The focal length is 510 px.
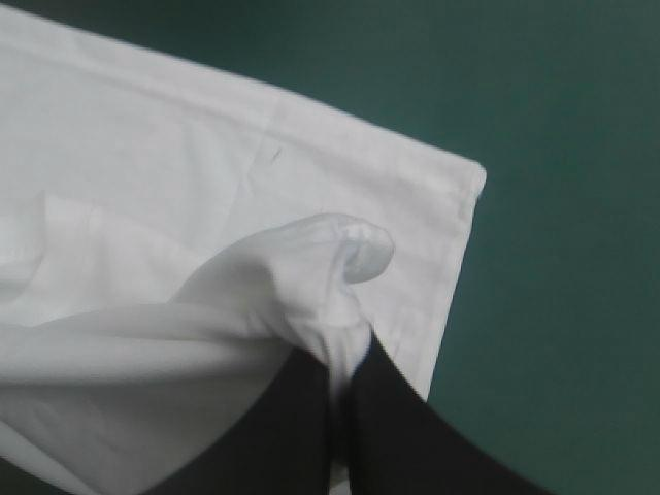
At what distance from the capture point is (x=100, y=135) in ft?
0.927

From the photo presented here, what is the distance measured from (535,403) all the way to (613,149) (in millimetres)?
151

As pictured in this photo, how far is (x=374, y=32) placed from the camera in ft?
1.007

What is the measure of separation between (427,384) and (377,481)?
0.686ft

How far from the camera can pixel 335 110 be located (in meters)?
0.293

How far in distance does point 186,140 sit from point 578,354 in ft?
0.785

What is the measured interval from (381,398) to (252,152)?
218 millimetres

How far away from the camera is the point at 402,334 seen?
0.868 ft

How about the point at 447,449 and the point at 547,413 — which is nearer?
the point at 447,449

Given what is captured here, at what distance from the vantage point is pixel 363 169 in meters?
0.286

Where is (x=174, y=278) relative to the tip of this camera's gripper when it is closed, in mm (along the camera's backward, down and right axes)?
(-139, -4, -80)

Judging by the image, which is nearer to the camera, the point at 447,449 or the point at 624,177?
the point at 447,449

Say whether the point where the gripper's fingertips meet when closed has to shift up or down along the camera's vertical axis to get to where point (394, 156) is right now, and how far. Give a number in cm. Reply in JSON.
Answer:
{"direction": "up", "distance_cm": 7.0}

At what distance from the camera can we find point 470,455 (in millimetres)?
68

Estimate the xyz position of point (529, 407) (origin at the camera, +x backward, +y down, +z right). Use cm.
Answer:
(-26.0, 9.3, 10.2)

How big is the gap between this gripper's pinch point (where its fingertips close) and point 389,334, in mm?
147

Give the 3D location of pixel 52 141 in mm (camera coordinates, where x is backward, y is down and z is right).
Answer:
(-280, -45, -151)

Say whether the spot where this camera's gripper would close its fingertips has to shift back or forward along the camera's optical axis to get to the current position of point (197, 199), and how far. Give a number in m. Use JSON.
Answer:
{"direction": "forward", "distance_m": 0.154}

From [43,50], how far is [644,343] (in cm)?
36.7

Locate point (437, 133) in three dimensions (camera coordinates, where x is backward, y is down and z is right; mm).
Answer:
(-293, -52, 63)

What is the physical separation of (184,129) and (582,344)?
244mm

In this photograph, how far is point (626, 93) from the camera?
0.306 metres

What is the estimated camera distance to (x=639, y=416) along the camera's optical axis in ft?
0.861

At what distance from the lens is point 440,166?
288 mm
